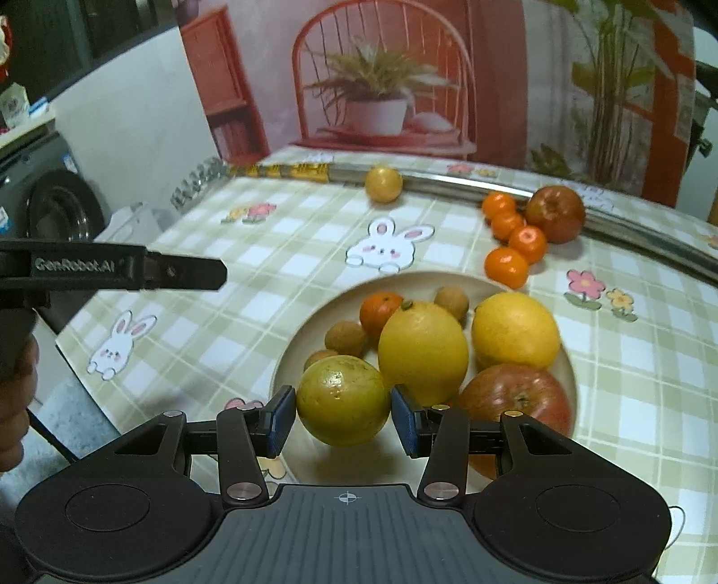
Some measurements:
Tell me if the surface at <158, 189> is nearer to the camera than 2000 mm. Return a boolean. true
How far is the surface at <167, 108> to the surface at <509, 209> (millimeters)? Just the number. 1386
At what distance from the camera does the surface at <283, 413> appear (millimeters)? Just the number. 121
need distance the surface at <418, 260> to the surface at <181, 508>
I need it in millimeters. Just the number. 303
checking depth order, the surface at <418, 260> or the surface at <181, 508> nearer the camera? surface at <181, 508>
